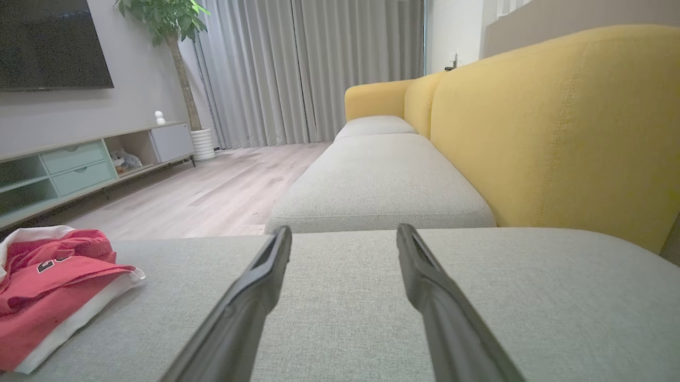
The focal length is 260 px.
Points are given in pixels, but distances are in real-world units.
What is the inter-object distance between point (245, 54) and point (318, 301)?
12.801 ft

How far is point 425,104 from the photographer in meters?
1.546

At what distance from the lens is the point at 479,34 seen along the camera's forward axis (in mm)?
1467

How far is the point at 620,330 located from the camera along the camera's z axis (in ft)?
0.740

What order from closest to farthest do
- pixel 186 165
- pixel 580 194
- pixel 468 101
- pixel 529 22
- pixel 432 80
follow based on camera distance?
pixel 580 194
pixel 468 101
pixel 529 22
pixel 432 80
pixel 186 165

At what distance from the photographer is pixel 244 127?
3.695m

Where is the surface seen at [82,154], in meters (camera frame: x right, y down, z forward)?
(-1.795, -0.401, 1.753)

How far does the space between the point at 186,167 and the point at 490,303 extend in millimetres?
3311

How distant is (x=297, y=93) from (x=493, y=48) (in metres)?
2.607

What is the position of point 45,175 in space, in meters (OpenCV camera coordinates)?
(-1.837, -0.227, 1.544)

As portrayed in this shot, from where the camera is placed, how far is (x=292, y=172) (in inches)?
89.74

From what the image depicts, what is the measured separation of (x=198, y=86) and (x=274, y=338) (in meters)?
4.093

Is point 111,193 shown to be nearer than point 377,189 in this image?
No

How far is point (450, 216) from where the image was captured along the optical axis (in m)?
0.573

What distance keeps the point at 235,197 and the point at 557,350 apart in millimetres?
1867

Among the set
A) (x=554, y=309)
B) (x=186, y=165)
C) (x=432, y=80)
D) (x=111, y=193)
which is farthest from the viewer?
(x=186, y=165)

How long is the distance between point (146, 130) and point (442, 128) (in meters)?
2.445

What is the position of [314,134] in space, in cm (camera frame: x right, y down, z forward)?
(-36.2, -108.3, 364.3)

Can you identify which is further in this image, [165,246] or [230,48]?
[230,48]

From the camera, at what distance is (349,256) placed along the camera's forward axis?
36.9 centimetres

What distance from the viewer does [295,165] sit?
2.492 meters

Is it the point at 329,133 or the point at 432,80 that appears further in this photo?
the point at 329,133

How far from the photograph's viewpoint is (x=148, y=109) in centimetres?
264.8
